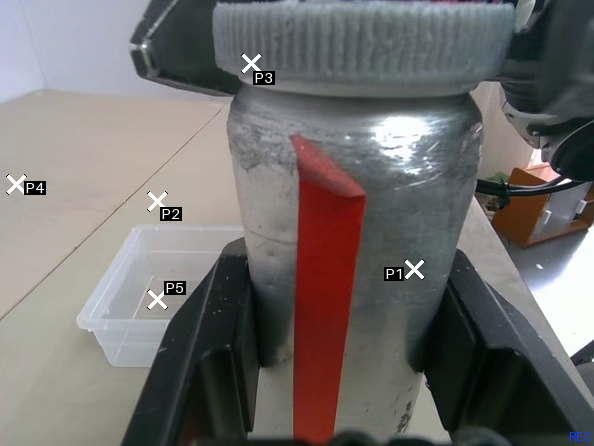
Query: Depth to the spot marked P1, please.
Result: ~0.061 metres
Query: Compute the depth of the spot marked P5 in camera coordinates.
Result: ~0.257 metres
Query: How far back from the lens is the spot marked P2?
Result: ~0.397 metres
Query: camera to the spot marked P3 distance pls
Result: ~0.056 metres
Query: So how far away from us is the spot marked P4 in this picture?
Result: ~0.421 metres
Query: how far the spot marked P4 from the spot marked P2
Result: ~0.184 metres
